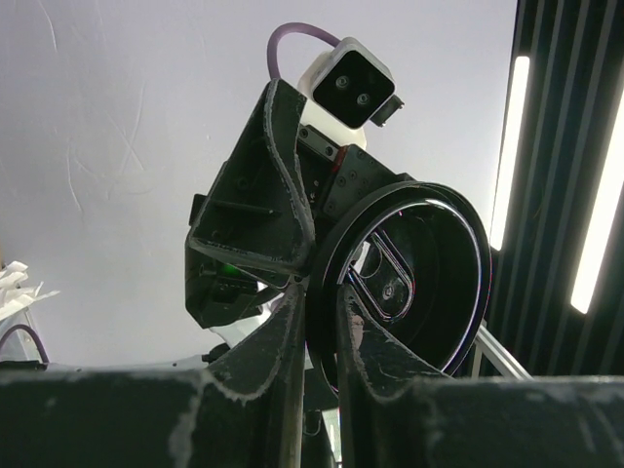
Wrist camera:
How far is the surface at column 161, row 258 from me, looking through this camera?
31.2 inches
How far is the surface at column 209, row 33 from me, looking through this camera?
26.0 inches
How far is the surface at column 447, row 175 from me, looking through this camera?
33.1 inches
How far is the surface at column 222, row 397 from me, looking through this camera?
1.3 inches
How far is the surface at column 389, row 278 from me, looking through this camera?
7.6 inches
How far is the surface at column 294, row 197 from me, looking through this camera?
7.2 inches
